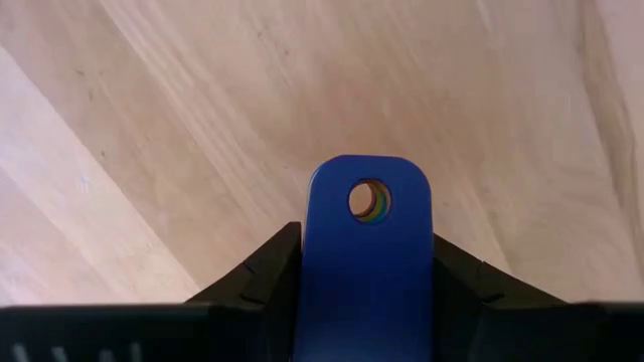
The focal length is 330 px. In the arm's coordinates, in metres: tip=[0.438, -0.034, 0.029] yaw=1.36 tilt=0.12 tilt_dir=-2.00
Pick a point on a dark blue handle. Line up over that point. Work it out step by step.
Dark blue handle: at (332, 250)
Spot straight below the gripper: (354, 240)
Gap right in the image: about -0.005 m
Gap up in the image: about 0.011 m, after correcting for the viewing angle (in raw pixels, the point is below the landing spot)
Image right, in the arm's axes = (cos(yaw), sin(yaw)) = (cos(1.36), sin(1.36)) = (0.209, 0.978)
Image up, in the arm's axes = (-sin(yaw), cos(yaw)) = (-0.978, 0.209)
Move = gap right * image right + gap up * image up = -0.005 * (0.209, 0.978) + 0.011 * (-0.978, 0.209) = (-0.012, -0.003) m
Goal = tip + move = (0.438, -0.034) + (-0.012, -0.003) = (0.426, -0.037) m
Length of the move = sqrt((-0.012)^2 + (-0.003)^2) = 0.012 m
Lined up before the move (within 0.02 m)? 0.012 < 0.02, so yes
